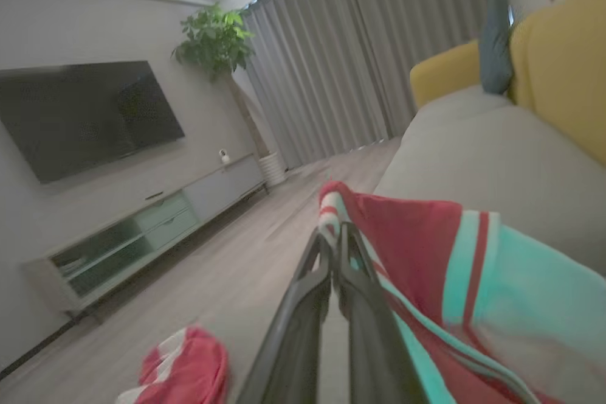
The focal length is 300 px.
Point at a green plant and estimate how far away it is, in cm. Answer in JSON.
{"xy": [214, 48], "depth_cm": 305.5}
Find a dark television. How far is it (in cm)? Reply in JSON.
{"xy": [84, 114], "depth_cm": 207.8}
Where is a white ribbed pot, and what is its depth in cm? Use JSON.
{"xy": [273, 170], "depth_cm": 352.7}
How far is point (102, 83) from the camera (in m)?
2.23
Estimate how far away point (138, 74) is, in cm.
250.9
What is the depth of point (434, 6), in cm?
296.8
